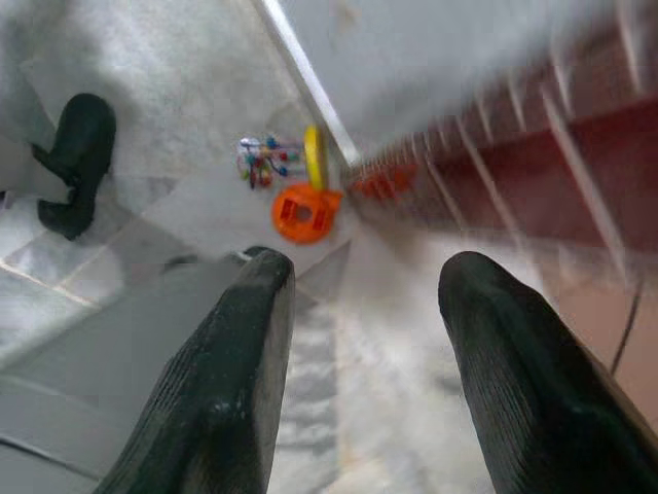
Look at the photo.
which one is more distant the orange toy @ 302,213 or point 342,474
Point 342,474
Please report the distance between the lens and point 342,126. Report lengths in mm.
About 532 mm
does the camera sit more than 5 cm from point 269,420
Yes
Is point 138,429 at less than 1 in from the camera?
No
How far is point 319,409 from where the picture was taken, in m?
About 0.705 m
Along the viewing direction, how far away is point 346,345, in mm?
About 688 mm
